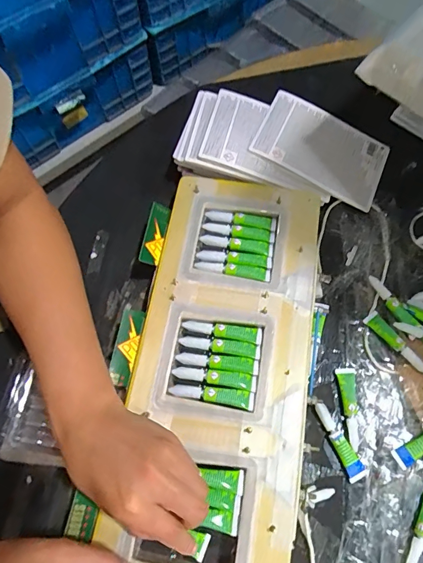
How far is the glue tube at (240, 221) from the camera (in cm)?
46.0
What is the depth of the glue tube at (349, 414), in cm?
41.1
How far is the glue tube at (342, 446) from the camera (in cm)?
39.7
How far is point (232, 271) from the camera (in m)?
0.428
